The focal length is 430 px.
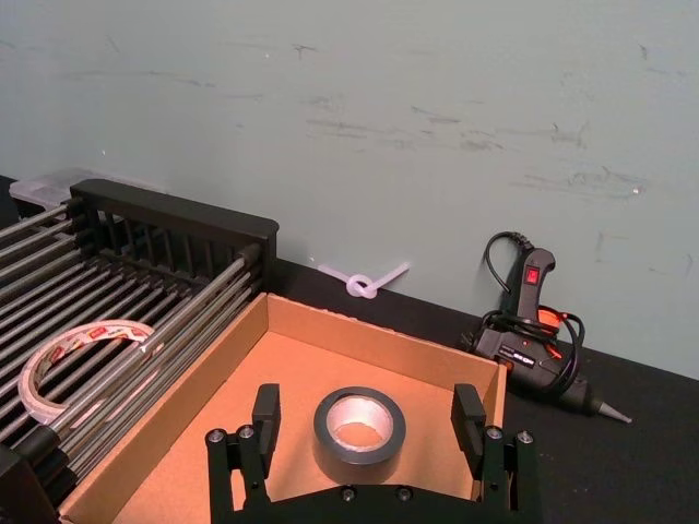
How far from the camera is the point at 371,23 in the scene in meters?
0.329

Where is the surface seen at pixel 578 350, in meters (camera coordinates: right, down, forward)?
(0.162, 0.059, 0.307)

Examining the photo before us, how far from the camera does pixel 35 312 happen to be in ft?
1.231

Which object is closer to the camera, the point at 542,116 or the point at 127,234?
the point at 542,116

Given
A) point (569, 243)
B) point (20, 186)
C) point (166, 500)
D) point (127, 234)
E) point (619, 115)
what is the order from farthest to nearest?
1. point (20, 186)
2. point (127, 234)
3. point (569, 243)
4. point (619, 115)
5. point (166, 500)

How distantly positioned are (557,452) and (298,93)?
1.157ft

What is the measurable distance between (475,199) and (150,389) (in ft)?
0.919

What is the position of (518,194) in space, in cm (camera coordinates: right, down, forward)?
(13.3, -5.9, 34.3)

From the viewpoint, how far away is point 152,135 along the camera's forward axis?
48.3cm

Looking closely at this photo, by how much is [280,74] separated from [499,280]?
267 mm

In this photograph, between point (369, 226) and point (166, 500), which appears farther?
point (369, 226)

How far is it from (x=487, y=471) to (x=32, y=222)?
410mm

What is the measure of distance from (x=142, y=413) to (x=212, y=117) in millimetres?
299

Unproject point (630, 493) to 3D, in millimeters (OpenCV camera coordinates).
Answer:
(178, 144, 272)

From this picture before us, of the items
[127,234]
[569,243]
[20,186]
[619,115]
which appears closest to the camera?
[619,115]

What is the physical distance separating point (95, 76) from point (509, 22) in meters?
0.440

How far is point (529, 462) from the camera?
0.145 meters

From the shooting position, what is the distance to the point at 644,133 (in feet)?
0.941

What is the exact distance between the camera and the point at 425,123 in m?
0.348

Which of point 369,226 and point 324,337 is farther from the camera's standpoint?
point 369,226

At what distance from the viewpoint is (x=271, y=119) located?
0.408 m

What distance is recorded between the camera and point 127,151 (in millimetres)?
513

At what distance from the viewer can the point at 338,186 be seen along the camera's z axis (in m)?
0.412
